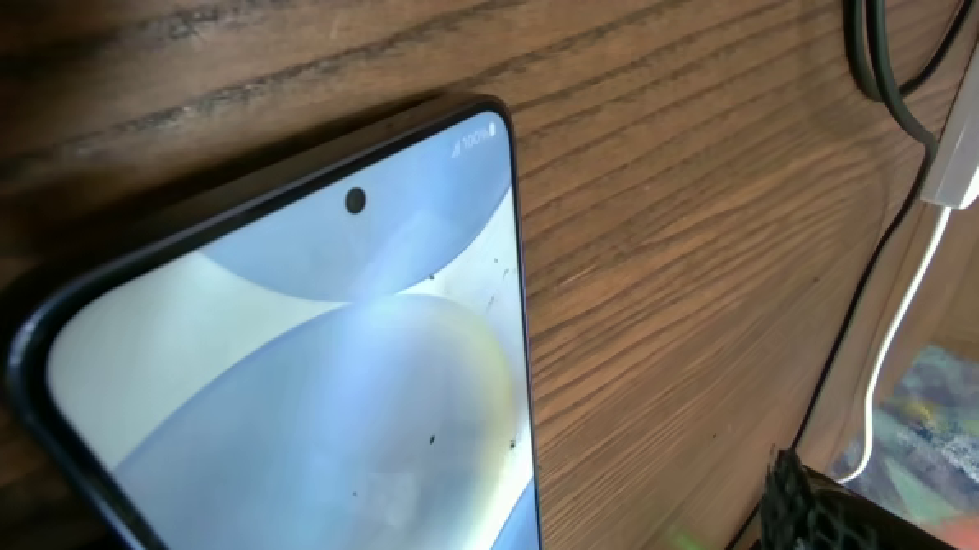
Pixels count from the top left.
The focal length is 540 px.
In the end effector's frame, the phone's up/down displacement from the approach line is 32 mm up.
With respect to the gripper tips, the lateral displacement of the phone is 35 mm left.
